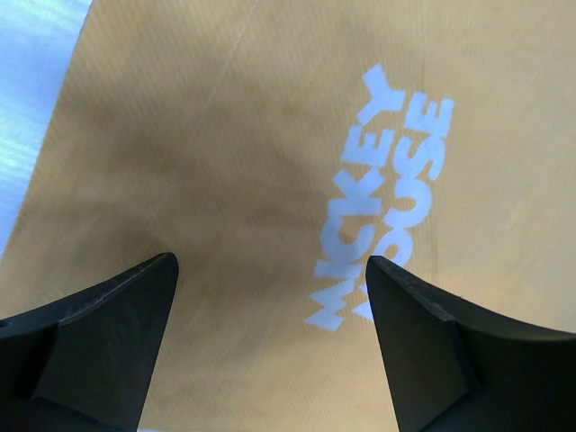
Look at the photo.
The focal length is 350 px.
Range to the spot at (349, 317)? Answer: roughly 18.4 centimeters
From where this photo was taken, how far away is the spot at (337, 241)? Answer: roughly 16.3 centimeters
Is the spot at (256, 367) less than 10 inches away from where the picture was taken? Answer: yes
